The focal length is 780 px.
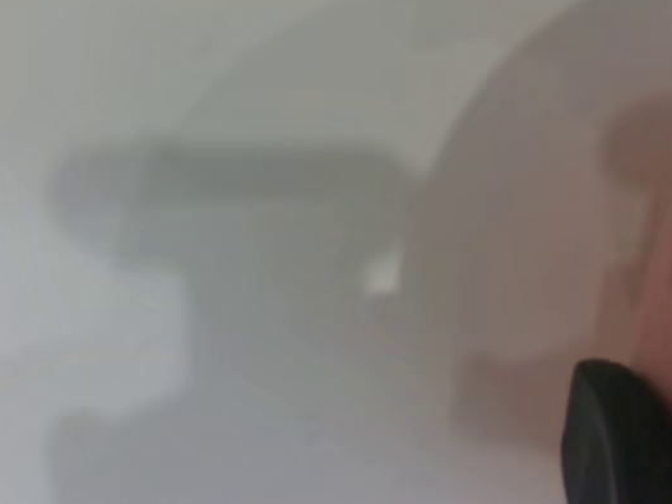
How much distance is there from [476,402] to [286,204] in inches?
2.98

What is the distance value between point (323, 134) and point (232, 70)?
1.16 inches

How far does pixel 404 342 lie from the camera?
214 millimetres

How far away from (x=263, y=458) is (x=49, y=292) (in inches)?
2.82

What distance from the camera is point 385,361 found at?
0.214 metres

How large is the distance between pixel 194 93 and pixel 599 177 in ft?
0.370

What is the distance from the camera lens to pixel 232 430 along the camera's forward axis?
211 mm

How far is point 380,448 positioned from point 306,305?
4.4 cm

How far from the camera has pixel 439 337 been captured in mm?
215

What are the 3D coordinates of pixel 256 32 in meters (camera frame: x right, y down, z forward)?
(-0.021, -0.059, 0.209)

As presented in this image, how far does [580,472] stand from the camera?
0.414 ft

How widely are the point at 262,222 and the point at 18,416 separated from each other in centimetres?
8.0

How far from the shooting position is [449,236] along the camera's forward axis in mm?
214

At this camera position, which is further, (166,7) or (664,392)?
(166,7)

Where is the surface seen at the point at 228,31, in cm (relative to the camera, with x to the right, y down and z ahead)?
(-2.9, -5.9, 20.8)

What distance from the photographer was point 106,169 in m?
0.205

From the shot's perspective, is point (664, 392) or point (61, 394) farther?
point (61, 394)

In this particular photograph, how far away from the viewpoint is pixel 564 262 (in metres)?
0.216

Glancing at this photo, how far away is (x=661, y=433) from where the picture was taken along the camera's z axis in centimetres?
10.2

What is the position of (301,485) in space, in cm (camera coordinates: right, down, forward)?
(-0.9, 6.3, 21.3)
